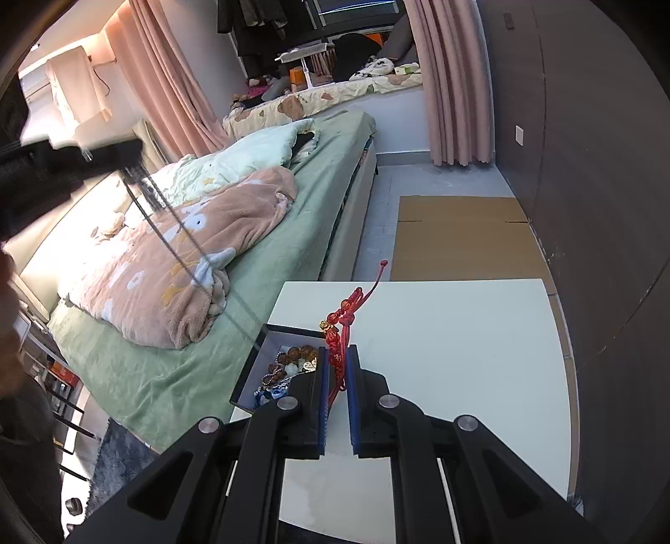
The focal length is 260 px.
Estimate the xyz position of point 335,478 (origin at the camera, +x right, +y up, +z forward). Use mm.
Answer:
(1, -217, 234)

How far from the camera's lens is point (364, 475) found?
0.23 m

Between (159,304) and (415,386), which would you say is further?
(159,304)

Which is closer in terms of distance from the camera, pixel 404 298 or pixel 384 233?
pixel 404 298

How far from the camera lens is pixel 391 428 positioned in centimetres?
6.7

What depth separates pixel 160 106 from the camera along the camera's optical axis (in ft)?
4.59

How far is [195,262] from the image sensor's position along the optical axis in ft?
1.57

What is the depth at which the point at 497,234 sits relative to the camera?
989 mm

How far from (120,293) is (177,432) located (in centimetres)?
43.8

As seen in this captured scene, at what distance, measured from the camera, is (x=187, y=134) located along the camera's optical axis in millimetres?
1625

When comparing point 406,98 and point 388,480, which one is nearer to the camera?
point 388,480

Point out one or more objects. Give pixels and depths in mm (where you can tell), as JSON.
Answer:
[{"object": "box", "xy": [268, 334], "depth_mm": 338}, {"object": "bench", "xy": [460, 334], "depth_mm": 311}, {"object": "red bracelet", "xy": [343, 326]}]

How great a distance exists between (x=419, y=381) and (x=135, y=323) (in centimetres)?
54.6

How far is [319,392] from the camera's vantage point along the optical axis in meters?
0.09

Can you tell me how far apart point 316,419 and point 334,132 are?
1.24 metres

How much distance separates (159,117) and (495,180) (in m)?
2.67

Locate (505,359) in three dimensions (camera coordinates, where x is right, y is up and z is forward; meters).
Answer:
(0.216, -0.092, 0.265)

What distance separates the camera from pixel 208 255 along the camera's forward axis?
19.51 inches
